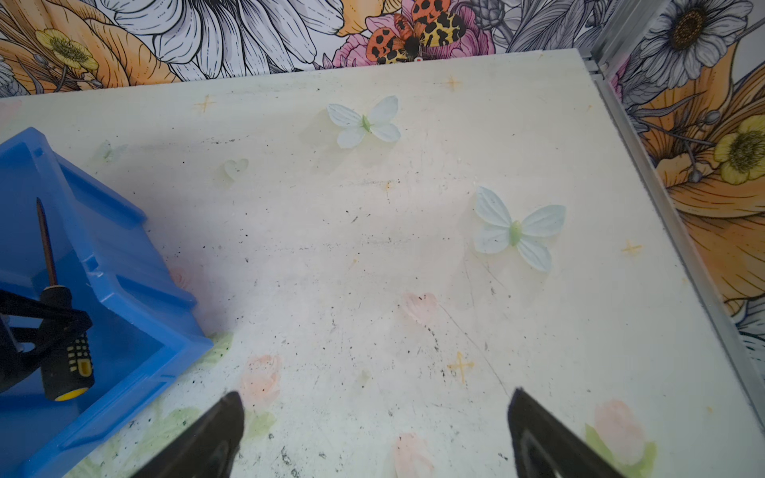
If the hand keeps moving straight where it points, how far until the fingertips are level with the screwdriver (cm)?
10.2

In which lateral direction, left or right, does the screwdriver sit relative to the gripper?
left

